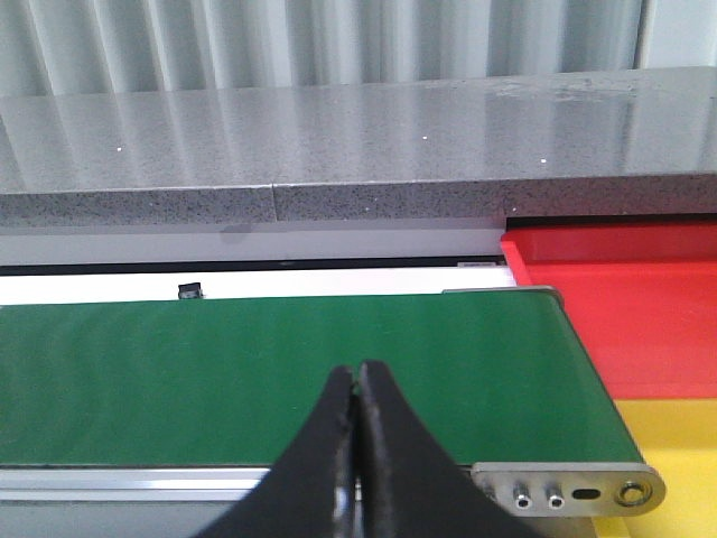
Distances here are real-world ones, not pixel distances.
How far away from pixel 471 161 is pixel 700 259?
23.2 centimetres

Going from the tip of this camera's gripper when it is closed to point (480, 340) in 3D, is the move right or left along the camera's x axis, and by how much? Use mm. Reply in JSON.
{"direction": "right", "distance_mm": 71}

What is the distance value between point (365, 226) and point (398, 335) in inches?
8.81

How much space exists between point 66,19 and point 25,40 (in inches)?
3.92

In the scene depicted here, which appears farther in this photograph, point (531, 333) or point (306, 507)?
point (531, 333)

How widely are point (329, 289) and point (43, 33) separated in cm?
79.5

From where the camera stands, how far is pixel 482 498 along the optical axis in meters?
0.068

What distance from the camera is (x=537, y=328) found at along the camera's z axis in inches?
13.13

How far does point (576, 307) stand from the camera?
47.0 centimetres

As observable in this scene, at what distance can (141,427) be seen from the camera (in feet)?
0.914

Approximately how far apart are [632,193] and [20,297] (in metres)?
0.593

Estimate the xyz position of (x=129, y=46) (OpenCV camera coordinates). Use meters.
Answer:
(-0.401, -0.372, 0.989)

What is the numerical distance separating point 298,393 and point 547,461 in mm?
126

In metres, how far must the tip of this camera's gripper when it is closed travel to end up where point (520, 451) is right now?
0.160

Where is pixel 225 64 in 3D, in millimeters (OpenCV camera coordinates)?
(-228, -337, 977)

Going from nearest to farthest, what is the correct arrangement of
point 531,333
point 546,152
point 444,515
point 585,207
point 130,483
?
point 444,515 < point 130,483 < point 531,333 < point 585,207 < point 546,152

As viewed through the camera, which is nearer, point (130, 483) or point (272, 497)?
point (272, 497)

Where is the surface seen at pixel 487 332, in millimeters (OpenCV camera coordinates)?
(80, 46, 333)

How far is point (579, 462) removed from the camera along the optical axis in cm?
24.2

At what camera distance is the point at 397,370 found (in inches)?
12.07

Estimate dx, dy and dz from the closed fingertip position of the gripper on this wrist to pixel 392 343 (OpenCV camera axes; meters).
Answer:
(0.020, 0.020, 0.213)

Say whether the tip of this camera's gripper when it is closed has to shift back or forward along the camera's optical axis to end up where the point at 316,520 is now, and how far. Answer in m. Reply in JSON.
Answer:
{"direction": "back", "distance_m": 0.053}

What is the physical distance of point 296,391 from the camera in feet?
0.973

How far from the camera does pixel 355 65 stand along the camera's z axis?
96.9 centimetres

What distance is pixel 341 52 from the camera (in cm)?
94.5

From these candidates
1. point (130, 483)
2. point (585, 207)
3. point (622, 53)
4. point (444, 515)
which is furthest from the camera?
point (622, 53)

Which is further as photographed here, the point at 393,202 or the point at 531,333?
the point at 393,202
